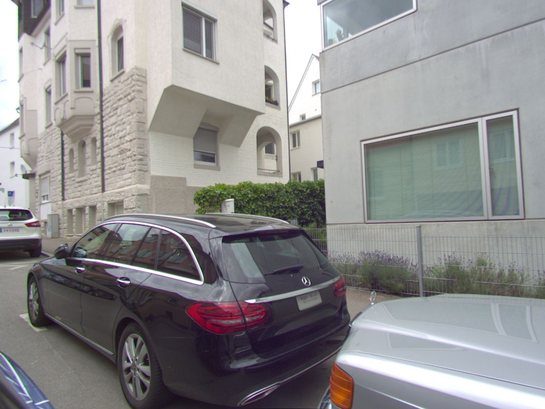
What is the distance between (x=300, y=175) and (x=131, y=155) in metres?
15.5

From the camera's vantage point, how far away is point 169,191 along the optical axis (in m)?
11.8

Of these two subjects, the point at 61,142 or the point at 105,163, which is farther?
the point at 61,142

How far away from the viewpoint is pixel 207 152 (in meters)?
13.4

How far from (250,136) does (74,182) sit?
8077 millimetres

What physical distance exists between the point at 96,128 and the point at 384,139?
11609 mm

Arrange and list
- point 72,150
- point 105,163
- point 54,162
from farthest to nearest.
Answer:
point 54,162, point 72,150, point 105,163

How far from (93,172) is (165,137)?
3996 millimetres

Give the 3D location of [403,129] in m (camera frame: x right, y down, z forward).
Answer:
(2.49, -1.38, 6.37)

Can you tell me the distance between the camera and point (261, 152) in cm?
1802

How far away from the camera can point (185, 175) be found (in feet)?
40.9

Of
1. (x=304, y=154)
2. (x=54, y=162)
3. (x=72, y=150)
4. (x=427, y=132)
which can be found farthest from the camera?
(x=304, y=154)

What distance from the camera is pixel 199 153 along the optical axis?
522 inches

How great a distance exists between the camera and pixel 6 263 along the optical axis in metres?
9.58

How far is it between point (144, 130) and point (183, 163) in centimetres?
170

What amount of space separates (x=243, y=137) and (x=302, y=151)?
11.8 m

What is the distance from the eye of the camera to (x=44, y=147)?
18636mm

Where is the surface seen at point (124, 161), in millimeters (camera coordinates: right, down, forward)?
(-5077, -1416, 11813)

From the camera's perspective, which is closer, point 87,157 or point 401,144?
point 401,144

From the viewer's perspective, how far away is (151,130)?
11621 mm

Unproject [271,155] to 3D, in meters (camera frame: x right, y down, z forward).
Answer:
(-0.02, -2.89, 20.62)

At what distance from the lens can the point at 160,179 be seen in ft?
38.2

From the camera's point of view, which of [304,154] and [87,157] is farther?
[304,154]
